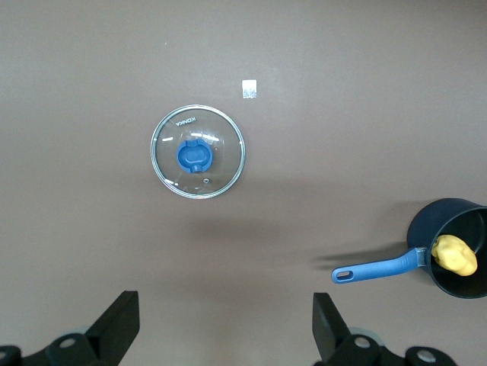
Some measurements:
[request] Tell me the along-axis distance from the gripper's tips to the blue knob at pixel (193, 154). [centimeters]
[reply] 34 centimeters along the approach axis.
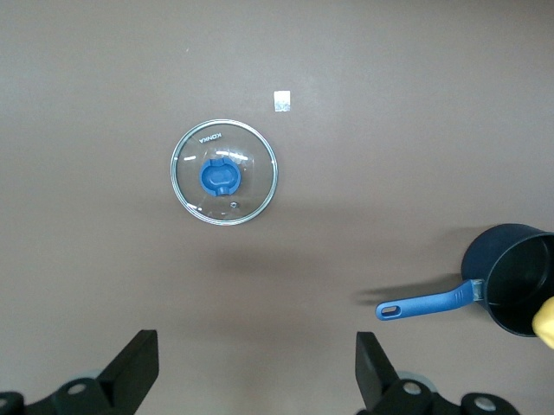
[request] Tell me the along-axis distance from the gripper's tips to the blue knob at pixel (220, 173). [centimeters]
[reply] 34 centimeters along the approach axis.
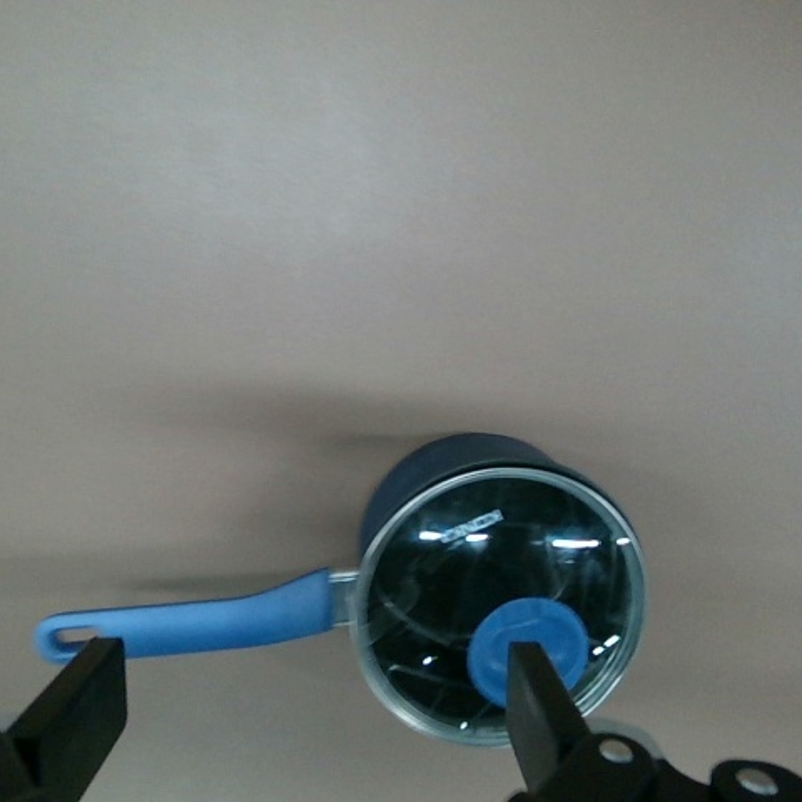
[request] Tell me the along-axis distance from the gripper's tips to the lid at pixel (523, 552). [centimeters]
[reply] 18 centimeters along the approach axis.
